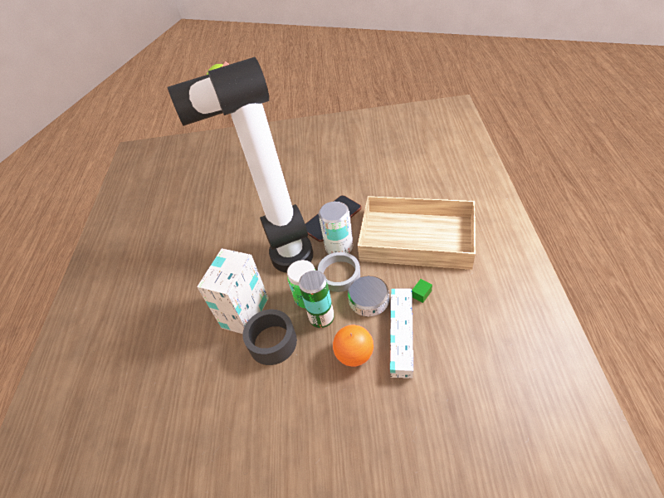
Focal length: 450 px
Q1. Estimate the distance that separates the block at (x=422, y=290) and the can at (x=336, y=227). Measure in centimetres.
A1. approx. 22.3 cm

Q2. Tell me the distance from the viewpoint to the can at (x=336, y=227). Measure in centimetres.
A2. approx. 96.0 cm

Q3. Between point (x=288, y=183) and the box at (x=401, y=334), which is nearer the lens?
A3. the box at (x=401, y=334)

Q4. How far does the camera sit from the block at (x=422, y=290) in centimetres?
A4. approx. 92.4 cm

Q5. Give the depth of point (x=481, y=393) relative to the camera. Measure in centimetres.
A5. approx. 79.9 cm

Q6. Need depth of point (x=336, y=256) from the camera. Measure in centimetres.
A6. approx. 101.7 cm

